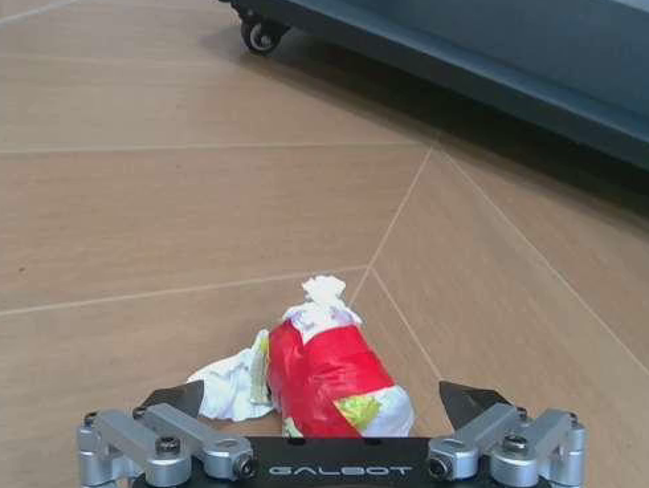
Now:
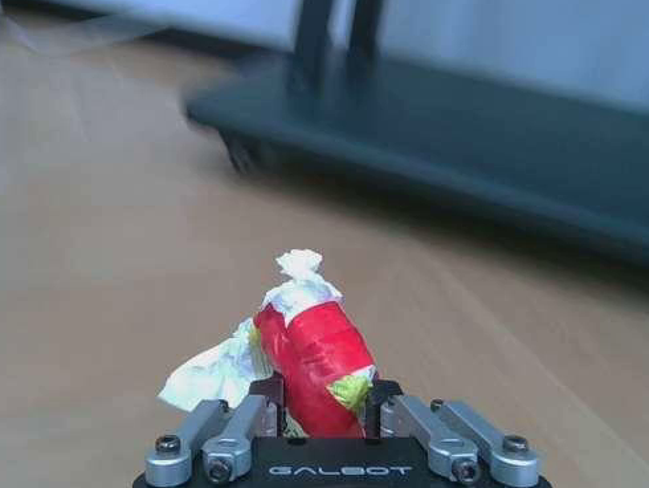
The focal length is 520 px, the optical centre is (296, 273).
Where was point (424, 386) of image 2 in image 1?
[456, 312]
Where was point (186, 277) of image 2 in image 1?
[189, 165]
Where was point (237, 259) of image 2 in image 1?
[248, 149]
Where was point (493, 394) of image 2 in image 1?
[526, 320]
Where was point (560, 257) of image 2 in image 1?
[599, 180]
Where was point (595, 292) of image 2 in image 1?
[635, 220]
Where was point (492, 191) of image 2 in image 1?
[547, 93]
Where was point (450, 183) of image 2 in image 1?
[500, 80]
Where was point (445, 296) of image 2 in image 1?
[477, 210]
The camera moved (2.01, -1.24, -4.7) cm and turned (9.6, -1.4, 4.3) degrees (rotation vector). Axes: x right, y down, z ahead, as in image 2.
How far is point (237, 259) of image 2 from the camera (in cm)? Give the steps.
Match in image 1: (248, 149)
Lens distortion: small
Without the rotation = (248, 149) rotated by (-9.6, 1.4, -4.3) degrees = (256, 242)
Shift in x = 256 − 237 = 19 px
Pixels from centre = 256 − 296 = -40 px
Depth = (focal length × move right − pixels from centre × move ahead) / shift = (520 × 2.01 − (-40) × (-4.7)) / 19 = (1045.2 − 188) / 19 = 857.2 / 19 = 45.1 cm
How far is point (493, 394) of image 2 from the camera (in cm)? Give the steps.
Match in image 1: (526, 320)
Lens distortion: small
Without the rotation = (526, 320) rotated by (-9.6, 1.4, -4.3) degrees = (554, 392)
Shift in x = 554 − 493 = 61 px
Pixels from centre = 554 − 296 = 258 px
Depth = (focal length × move right − pixels from centre × move ahead) / shift = (520 × 2.01 − 258 × (-4.7)) / 61 = (1045.2 − (-1212.6)) / 61 = 2257.8 / 61 = 37.0 cm
